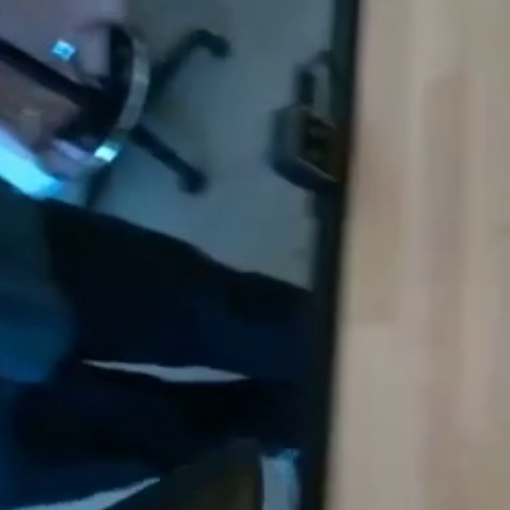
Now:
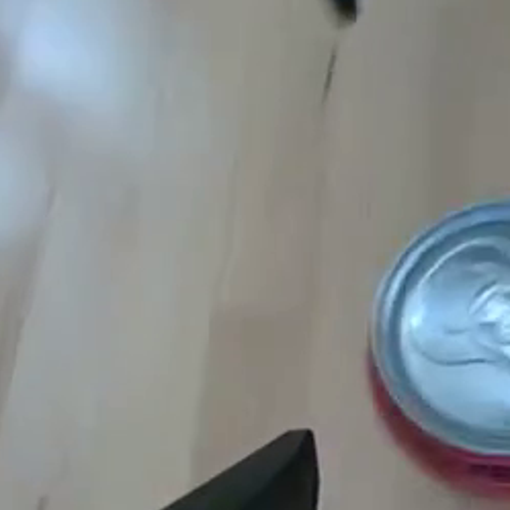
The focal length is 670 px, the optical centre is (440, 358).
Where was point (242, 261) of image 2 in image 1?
out of view
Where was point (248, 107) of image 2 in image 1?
out of view
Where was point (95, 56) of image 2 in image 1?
out of view
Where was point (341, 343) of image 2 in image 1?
out of view
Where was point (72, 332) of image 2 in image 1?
[507, 137]
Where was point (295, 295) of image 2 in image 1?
out of view
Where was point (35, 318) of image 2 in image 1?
[479, 133]
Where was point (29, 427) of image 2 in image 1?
[490, 198]
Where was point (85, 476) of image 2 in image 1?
out of view
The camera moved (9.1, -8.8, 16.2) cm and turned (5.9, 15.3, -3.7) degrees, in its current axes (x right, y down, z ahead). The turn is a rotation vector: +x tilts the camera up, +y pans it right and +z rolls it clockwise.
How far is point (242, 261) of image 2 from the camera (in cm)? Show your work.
In image 1: out of view, so can't triangulate
Estimated depth ≈ 28.0 cm
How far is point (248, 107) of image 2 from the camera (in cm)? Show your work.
In image 1: out of view, so can't triangulate
Estimated depth ≈ 30.5 cm
